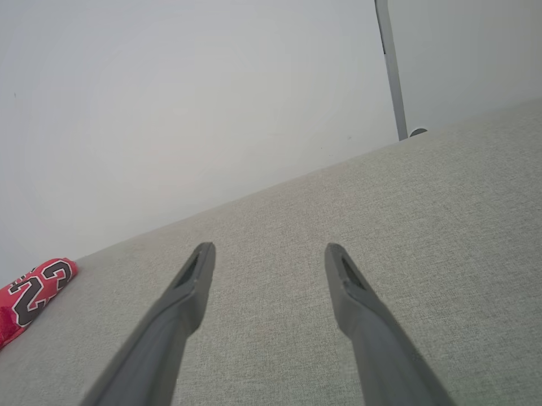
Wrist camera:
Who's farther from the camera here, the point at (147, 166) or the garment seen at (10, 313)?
The point at (147, 166) is the farther one.
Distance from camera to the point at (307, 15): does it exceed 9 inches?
Yes
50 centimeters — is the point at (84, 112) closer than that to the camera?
No
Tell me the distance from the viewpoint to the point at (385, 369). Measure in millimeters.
The depth is 63 millimeters.
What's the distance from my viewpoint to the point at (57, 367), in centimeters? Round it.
Around 28 centimeters.
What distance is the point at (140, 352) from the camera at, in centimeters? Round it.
That's 6 centimeters.
